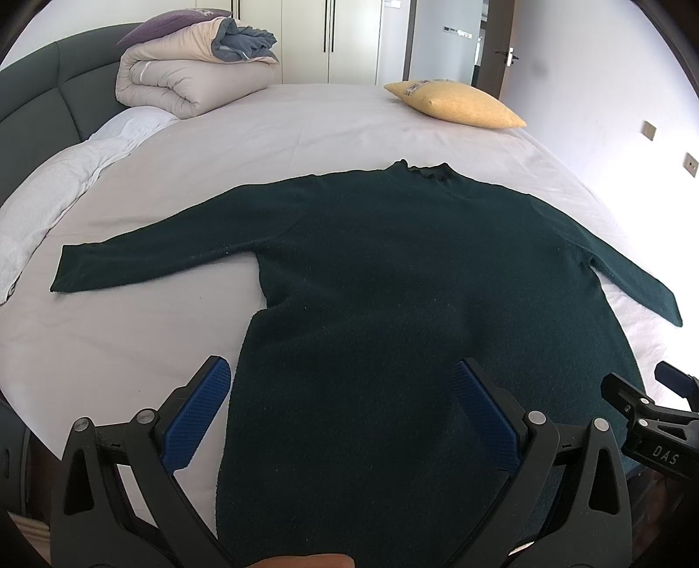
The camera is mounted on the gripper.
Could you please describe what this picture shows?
A dark green long-sleeved top is spread out on a bed with pale sheets, with black and blue gripper parts in the foreground and a yellow pillow near the back.
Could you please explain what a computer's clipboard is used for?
It temporarily holds copied or cut data so that it can be pasted elsewhere.
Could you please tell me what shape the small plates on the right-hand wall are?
They are roughly square.
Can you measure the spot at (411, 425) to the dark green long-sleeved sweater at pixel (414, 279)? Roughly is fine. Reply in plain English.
Taking depth into account, the spot at (411, 425) and the dark green long-sleeved sweater at pixel (414, 279) are 17 cm apart.
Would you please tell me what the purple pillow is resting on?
It is resting on a pile of folded bedding.
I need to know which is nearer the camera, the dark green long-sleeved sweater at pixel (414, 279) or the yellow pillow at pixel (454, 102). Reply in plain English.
Of the dark green long-sleeved sweater at pixel (414, 279) and the yellow pillow at pixel (454, 102), the camera is closer to the dark green long-sleeved sweater.
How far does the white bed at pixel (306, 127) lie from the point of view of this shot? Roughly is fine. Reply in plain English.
Judging by eye, the white bed at pixel (306, 127) is 73 cm from the camera.
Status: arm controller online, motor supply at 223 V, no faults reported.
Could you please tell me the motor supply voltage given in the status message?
223 V
